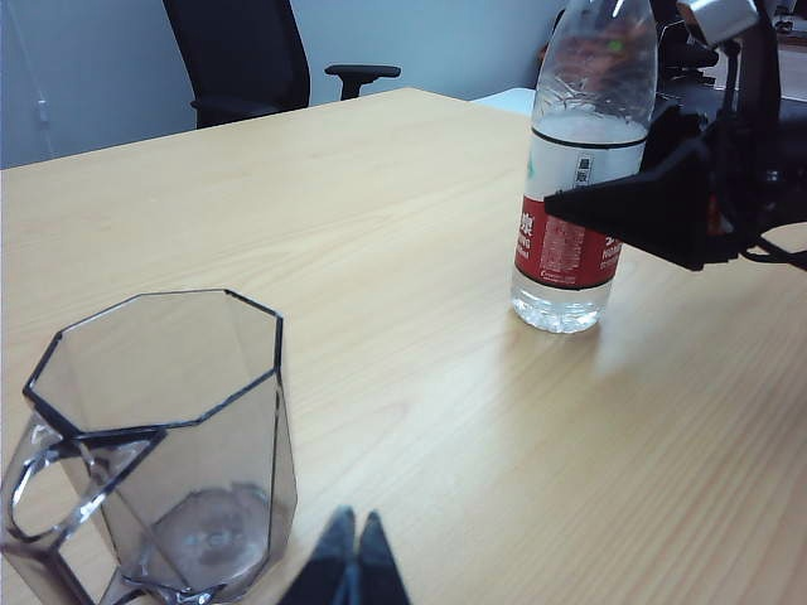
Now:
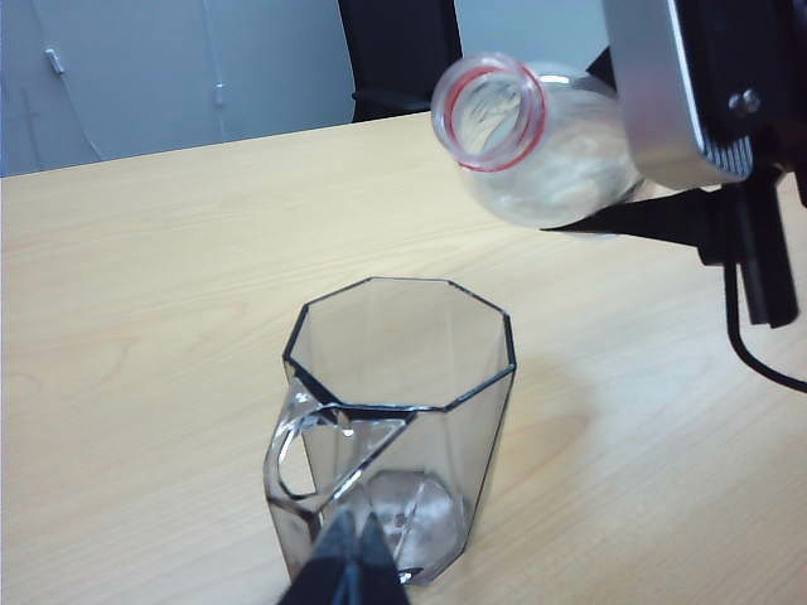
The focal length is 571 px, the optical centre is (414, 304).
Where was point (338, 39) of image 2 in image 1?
[172, 46]
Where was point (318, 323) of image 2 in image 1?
[75, 349]
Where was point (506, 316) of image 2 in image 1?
[279, 319]
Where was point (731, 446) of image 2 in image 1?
[535, 411]
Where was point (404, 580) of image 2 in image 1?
[203, 600]
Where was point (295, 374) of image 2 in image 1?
[35, 409]
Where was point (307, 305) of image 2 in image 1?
[60, 332]
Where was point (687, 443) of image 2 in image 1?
[496, 413]
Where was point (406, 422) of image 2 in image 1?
[153, 442]
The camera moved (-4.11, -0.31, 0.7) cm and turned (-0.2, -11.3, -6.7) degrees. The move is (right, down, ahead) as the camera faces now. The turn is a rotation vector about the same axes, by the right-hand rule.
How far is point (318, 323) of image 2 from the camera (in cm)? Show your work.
Same point in image 1: (75, 349)
Lens distortion: small
Without the rotation = (75, 349) rotated by (0.2, 11.3, 6.7) degrees = (210, 313)
Disparity in x = 210 - 318 = -108 px
Pixels from centre = 210 - 414 = -204 px
Depth = (focal length * move right - pixels from centre * move ahead) / disparity = (571 * (-4.11) - (-204) * 0.7) / (-108) = (-2346.81 - (-142.8)) / (-108) = -2204.01 / (-108) = 20.4 cm
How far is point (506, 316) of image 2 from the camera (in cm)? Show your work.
Same point in image 1: (279, 319)
Lens distortion: small
Without the rotation = (279, 319) rotated by (0.2, 11.3, 6.7) degrees = (393, 308)
Disparity in x = 393 - 506 = -113 px
Pixels from centre = 393 - 414 = -21 px
Depth = (focal length * move right - pixels from centre * move ahead) / disparity = (571 * (-4.11) - (-21) * 0.7) / (-113) = (-2346.81 - (-14.7)) / (-113) = -2332.11 / (-113) = 20.6 cm
